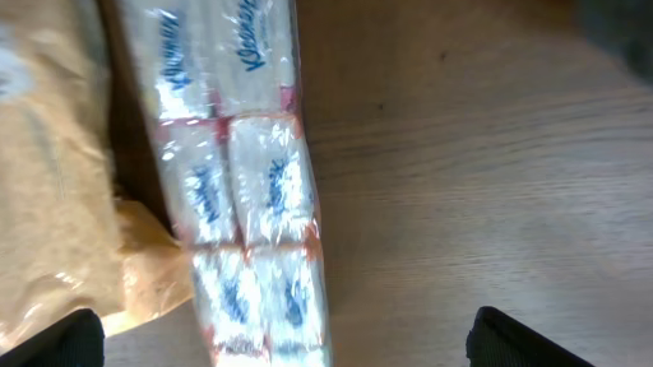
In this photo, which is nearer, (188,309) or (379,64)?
(379,64)

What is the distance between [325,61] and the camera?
0.20m

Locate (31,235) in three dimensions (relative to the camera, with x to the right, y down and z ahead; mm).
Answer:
(-153, 27, 204)

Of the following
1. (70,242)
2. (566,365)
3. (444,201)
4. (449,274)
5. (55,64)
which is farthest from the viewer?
(449,274)

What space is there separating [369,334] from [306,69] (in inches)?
6.93

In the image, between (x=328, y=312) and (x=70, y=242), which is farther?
(x=328, y=312)

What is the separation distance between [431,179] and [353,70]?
7.5 cm

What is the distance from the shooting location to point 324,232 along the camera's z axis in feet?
0.80

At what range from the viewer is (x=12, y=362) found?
0.06 metres

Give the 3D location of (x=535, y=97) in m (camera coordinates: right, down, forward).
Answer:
(0.108, -0.045, 0.221)

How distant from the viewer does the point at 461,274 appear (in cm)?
26.2

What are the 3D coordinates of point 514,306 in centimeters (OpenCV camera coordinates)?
(12.2, 8.0, 27.5)

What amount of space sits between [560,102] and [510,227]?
0.247 ft

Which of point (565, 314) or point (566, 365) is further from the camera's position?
point (565, 314)

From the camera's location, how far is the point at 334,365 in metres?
0.28

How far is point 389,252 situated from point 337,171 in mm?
63

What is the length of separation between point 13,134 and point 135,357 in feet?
0.54

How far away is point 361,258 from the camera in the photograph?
252 mm

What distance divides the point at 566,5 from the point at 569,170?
88 mm

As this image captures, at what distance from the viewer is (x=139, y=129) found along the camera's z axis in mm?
211

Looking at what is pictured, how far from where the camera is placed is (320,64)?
0.21m

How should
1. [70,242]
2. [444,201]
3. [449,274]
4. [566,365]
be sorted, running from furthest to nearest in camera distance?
[449,274] > [444,201] > [70,242] > [566,365]

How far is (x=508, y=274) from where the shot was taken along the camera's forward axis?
265 millimetres
